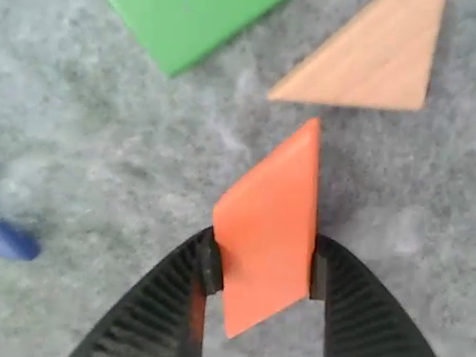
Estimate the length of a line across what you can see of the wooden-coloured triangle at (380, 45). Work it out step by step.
Physical size ≈ 2.7 cm
Endpoints: (355, 16), (425, 98)
Apparent size = sqrt((425 - 355)^2 + (98 - 16)^2) = 108 px
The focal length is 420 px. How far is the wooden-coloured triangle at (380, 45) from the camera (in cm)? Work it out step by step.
Distance = focal length * physical size / apparent size = 420 * 2.7 / 108 = 10.5 cm
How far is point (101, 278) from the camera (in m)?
0.14
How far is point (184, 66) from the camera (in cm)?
10.3
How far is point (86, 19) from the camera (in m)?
0.11
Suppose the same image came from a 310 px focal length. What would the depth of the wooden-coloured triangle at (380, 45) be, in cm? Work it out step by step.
Distance = focal length * physical size / apparent size = 310 * 2.7 / 108 = 7.8 cm
